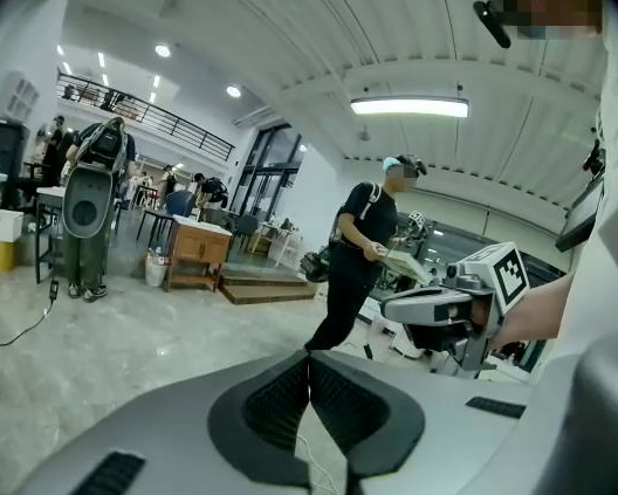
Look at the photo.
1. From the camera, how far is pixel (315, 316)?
Roughly 2355 mm from the viewpoint.
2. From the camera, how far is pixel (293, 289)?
Roughly 2786 mm from the viewpoint.
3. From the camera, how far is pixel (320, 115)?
Roughly 2386 mm from the viewpoint.
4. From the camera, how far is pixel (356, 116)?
Roughly 2164 mm from the viewpoint.
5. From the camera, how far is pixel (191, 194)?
Roughly 2126 mm from the viewpoint.
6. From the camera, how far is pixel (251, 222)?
Roughly 3511 mm from the viewpoint.
